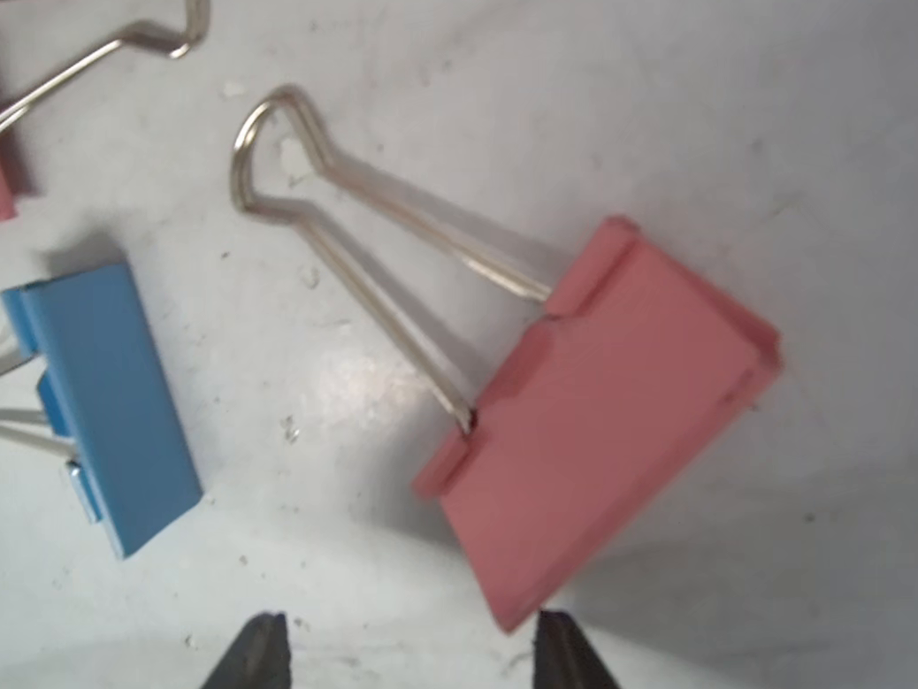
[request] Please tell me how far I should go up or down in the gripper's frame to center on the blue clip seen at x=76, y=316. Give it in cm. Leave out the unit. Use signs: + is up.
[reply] 3.9
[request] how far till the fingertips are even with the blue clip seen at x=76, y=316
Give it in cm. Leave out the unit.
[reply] 3.2
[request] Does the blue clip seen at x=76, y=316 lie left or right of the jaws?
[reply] left
